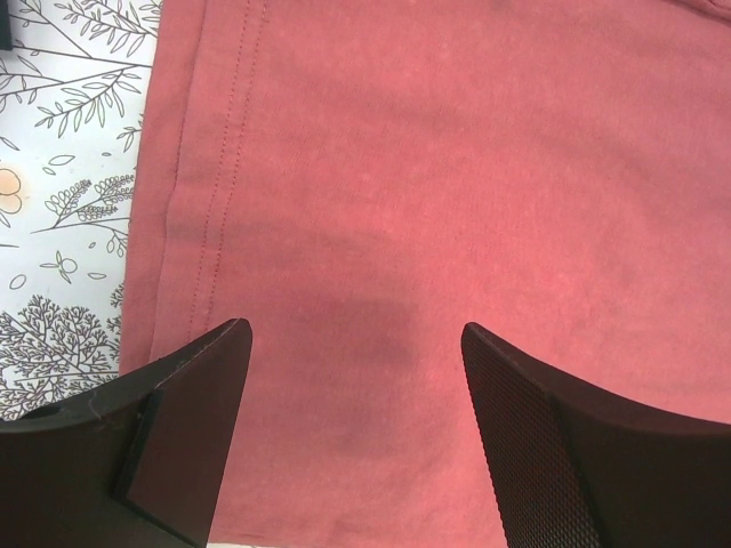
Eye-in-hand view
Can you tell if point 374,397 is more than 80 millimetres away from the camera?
yes
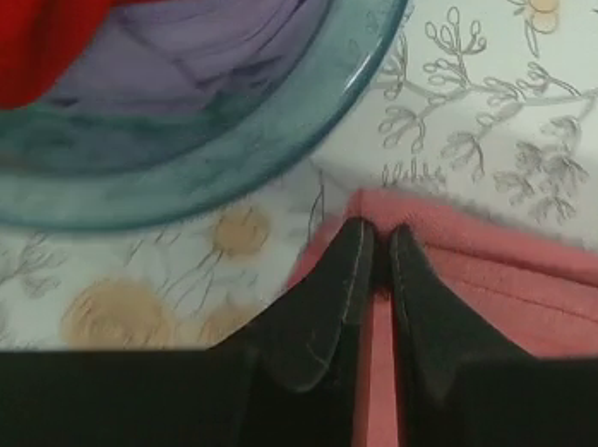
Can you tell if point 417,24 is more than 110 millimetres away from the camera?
yes
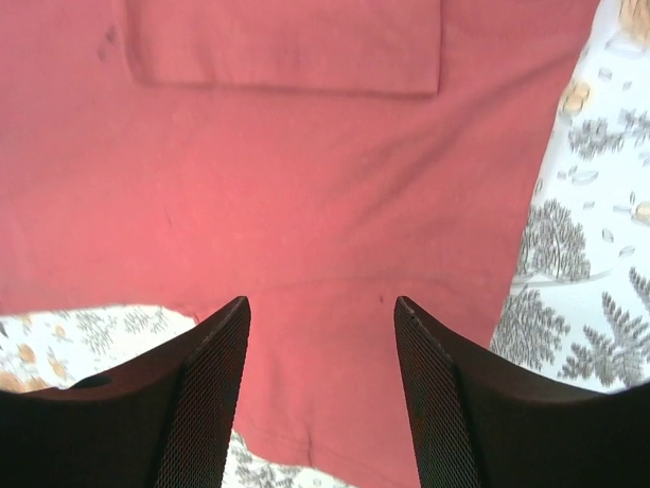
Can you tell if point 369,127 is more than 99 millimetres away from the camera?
yes
